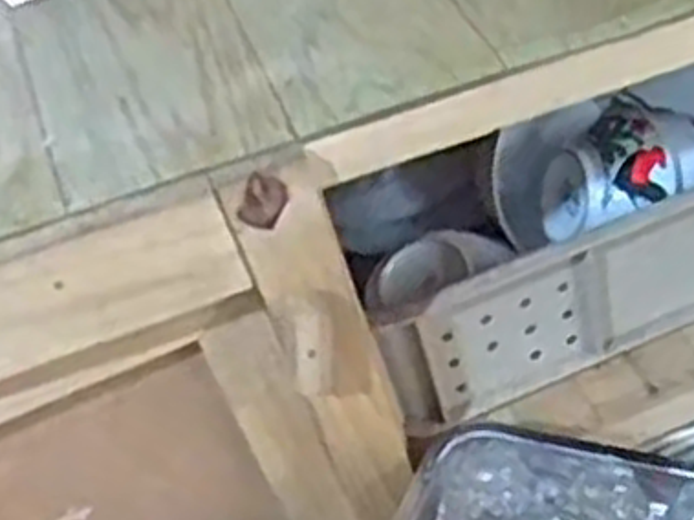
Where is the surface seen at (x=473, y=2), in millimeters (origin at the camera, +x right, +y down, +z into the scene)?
(79, -158, 753)

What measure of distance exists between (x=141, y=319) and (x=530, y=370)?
331 millimetres

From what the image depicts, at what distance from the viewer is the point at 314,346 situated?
2.432 ft

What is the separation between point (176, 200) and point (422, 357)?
25.1 cm

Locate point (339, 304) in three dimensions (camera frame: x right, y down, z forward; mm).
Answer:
(-2, 27, 739)

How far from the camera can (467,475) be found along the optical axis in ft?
2.46

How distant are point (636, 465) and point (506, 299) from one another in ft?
0.53

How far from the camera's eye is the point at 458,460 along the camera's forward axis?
0.76 metres

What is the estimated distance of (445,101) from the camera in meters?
0.70

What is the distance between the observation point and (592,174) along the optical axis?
91.1 centimetres

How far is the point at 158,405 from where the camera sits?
0.80 meters

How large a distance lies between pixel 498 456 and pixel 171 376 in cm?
20.9

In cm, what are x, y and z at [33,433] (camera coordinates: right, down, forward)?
(-18.2, 10.6, 78.7)

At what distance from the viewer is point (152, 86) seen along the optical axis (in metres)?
0.74

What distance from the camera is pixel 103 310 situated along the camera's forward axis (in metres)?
0.70

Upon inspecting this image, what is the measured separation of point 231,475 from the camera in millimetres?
861
